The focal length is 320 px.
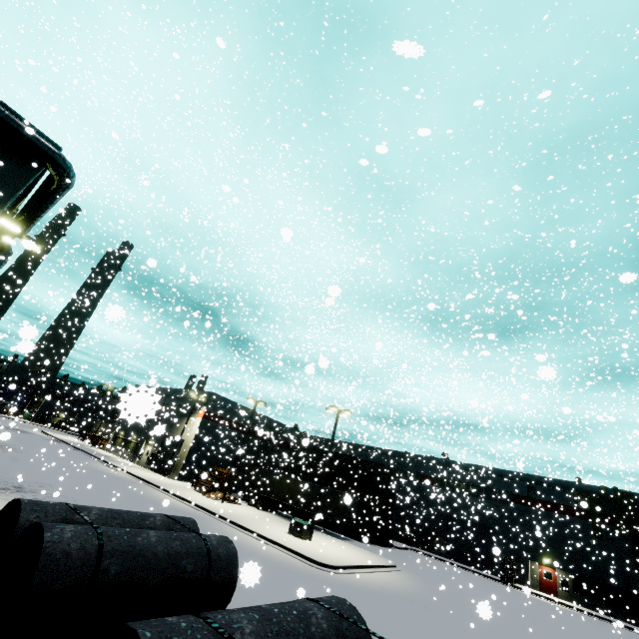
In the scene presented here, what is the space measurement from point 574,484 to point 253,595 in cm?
3853

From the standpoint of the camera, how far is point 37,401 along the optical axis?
73.6 m

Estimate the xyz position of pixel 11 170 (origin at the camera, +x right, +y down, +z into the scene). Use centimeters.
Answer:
(-1369, -664, 1420)

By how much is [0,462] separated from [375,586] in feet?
83.6

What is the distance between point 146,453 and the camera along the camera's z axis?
44.6 metres

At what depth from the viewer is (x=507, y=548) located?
35125mm

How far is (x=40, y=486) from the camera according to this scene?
60.1 ft

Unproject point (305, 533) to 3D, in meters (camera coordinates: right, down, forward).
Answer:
(-1.08, 16.01, 23.89)

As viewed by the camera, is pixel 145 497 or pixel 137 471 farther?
pixel 137 471

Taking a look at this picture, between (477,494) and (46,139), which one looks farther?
(477,494)

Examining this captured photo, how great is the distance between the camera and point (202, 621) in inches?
80.8

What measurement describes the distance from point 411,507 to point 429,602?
27.2m

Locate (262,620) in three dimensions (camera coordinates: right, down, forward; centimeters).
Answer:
(-42, 219, 233)

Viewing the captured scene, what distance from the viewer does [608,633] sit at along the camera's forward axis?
23031mm

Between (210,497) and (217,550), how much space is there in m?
31.7

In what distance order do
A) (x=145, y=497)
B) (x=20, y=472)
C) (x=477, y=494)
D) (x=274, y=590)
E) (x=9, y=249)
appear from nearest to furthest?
(x=274, y=590)
(x=20, y=472)
(x=145, y=497)
(x=9, y=249)
(x=477, y=494)

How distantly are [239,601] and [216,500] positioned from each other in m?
22.6

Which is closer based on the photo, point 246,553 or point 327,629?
point 327,629

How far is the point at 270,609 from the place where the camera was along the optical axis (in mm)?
2514

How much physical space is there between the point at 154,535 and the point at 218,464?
44.2 meters

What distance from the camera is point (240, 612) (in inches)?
91.8

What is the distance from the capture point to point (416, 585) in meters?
20.7

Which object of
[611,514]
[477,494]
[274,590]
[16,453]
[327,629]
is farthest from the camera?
[477,494]
